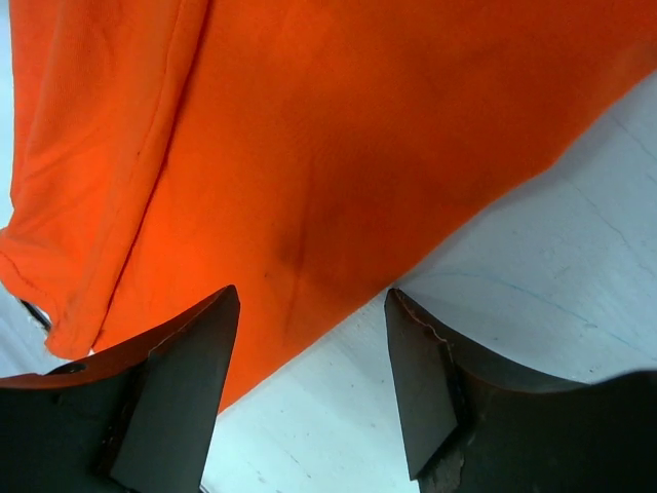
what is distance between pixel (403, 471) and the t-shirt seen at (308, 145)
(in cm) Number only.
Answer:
16.1
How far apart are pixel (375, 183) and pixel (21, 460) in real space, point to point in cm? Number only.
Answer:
10.8
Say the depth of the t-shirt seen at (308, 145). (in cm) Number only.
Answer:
13.5
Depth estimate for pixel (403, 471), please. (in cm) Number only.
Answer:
19.4
